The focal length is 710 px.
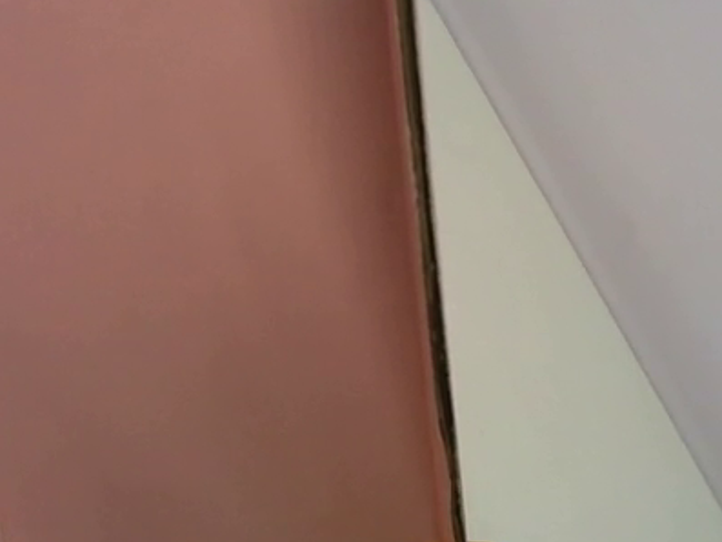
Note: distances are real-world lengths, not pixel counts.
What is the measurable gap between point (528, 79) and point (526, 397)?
0.759ft

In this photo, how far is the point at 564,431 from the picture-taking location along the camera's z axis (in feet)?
1.32

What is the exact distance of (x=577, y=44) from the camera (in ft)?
1.53

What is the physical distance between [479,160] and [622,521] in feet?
0.79

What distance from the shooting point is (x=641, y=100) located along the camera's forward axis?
459mm

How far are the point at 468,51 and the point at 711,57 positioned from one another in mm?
164

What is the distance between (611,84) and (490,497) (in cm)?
28.9

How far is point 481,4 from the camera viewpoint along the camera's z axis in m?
0.49

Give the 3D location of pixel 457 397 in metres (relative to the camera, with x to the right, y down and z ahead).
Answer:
(0.048, 0.062, 0.345)

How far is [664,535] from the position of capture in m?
0.44

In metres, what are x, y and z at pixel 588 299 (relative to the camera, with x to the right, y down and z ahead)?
(0.161, 0.020, 0.490)

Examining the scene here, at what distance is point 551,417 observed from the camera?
39.9cm

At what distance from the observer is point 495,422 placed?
35.8cm

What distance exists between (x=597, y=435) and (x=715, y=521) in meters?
0.17

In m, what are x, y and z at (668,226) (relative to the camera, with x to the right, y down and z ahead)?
(0.215, -0.032, 0.479)

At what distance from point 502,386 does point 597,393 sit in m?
0.11

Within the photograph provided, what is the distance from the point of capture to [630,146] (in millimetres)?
473

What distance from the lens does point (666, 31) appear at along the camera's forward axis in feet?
1.43
